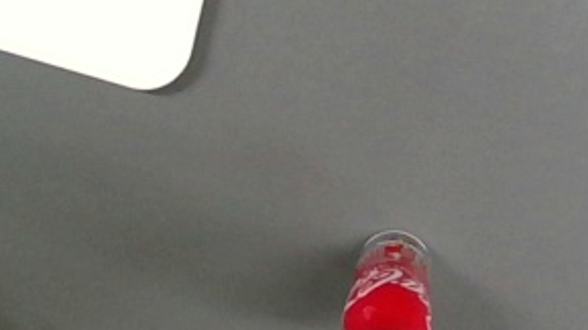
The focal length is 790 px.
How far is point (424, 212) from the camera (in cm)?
56.6
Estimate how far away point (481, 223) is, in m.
0.566
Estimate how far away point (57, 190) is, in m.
0.569
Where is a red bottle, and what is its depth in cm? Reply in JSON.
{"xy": [387, 308], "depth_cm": 44.5}
